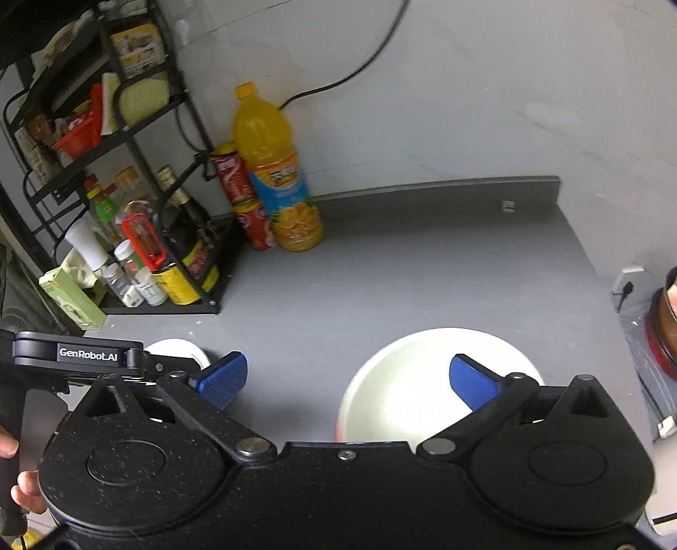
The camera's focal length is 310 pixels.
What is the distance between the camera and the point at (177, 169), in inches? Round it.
19 in
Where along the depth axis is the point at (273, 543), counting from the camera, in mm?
33 mm
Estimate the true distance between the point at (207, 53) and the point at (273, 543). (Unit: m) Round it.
0.53 m
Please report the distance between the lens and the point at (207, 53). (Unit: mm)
344 mm
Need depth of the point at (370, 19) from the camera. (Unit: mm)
305 mm
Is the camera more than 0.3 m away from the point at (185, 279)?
yes
